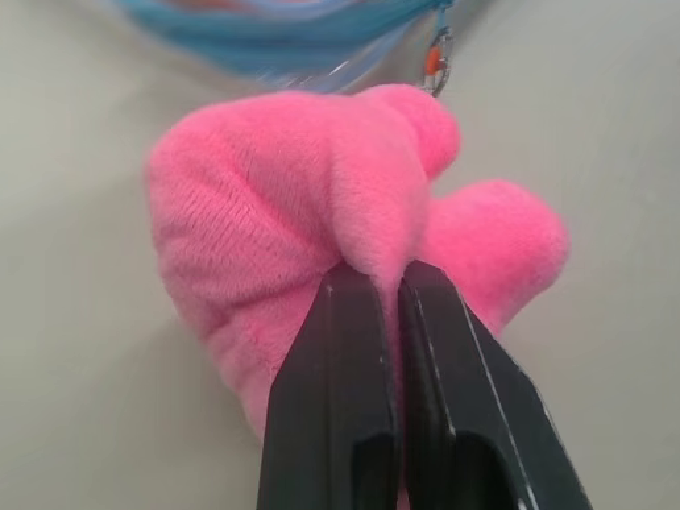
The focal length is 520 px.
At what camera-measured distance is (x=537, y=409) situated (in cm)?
6.2

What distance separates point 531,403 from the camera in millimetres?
62

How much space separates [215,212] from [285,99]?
0.089 ft

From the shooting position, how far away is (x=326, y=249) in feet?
0.31

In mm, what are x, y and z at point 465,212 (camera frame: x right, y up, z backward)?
(25, 8, -105)

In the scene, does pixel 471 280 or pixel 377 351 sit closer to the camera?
pixel 377 351

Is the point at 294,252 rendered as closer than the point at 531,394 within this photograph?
No

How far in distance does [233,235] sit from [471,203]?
0.05 meters

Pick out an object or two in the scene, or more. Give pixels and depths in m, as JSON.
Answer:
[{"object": "pink heart", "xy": [293, 208], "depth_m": 0.094}]

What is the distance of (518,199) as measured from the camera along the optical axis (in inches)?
4.27

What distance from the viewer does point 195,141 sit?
0.309 feet

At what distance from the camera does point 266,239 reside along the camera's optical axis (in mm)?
94

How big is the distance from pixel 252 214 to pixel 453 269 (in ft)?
0.13

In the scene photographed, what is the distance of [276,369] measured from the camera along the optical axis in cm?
9.4

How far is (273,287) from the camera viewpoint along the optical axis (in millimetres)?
95

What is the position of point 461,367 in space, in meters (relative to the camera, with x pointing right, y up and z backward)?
(0.015, -0.014, -0.065)
